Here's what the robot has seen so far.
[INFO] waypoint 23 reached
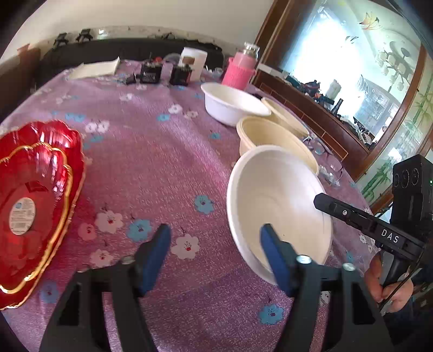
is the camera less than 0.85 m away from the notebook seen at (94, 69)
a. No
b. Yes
b
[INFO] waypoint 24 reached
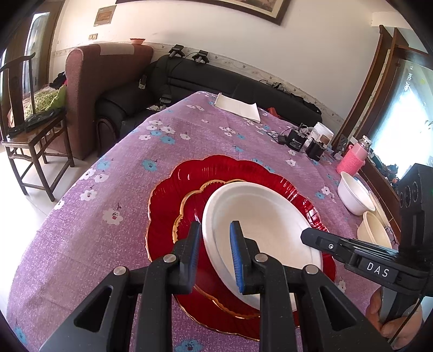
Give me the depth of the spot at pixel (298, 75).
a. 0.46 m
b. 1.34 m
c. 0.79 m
b
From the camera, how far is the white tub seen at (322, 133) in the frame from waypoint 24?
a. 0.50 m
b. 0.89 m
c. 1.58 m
a
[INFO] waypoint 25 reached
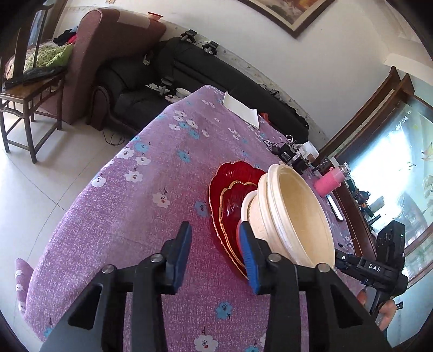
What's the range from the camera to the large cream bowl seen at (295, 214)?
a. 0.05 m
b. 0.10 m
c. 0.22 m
c
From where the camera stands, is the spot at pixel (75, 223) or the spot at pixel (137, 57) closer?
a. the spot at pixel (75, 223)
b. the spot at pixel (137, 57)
a
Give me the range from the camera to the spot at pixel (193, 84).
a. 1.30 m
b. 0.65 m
a
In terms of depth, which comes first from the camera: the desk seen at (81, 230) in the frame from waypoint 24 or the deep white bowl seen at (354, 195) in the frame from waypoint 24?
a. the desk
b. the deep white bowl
a
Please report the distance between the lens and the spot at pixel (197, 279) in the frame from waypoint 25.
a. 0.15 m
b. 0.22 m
a
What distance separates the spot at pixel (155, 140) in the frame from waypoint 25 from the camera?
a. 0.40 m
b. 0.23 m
b
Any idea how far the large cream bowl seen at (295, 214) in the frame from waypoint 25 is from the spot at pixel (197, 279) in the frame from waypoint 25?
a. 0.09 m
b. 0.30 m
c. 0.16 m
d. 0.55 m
c
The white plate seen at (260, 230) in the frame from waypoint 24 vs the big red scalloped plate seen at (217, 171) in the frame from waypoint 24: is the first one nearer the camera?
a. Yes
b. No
a
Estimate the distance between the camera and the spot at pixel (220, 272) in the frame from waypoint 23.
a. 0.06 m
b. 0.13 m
b
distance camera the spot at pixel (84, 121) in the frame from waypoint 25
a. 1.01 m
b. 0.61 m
a
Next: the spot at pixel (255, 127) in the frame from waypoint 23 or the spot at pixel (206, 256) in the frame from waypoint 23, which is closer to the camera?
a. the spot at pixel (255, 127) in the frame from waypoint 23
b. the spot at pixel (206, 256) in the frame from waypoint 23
b
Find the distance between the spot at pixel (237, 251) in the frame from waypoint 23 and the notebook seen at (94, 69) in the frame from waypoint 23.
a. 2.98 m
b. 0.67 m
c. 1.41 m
b
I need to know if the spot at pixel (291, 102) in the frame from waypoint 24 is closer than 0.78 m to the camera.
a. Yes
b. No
b
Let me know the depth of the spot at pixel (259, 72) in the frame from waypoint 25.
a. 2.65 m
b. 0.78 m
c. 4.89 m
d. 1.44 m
d
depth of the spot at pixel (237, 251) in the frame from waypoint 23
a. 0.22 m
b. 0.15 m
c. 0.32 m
b
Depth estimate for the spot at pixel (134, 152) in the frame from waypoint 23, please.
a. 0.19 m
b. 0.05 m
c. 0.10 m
a
